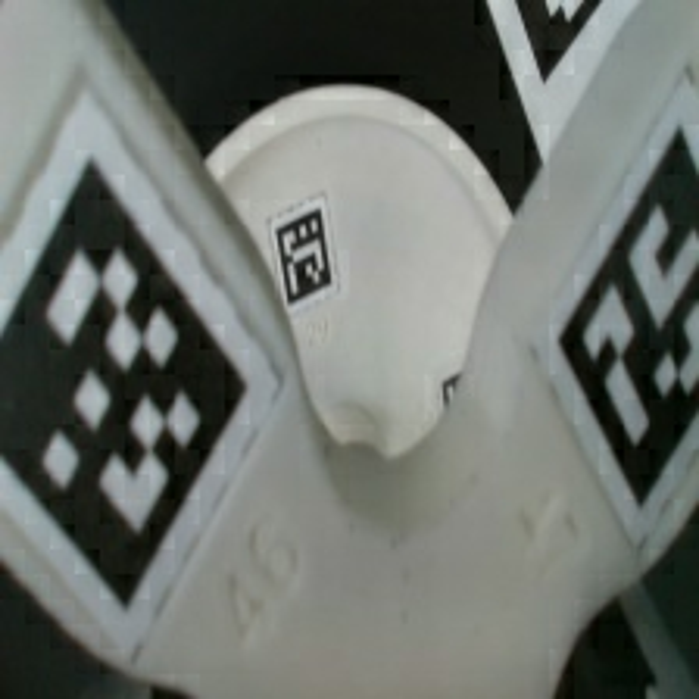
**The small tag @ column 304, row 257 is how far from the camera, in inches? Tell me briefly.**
The small tag @ column 304, row 257 lies at roughly 8 in from the camera.

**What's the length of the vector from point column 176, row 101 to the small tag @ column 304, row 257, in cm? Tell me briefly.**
Between point column 176, row 101 and the small tag @ column 304, row 257, the distance is 6 cm.

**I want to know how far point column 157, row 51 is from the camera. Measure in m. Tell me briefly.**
Point column 157, row 51 lies at roughly 0.20 m from the camera.

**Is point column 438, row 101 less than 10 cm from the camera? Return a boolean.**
False

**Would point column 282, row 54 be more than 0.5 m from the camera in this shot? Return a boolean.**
False

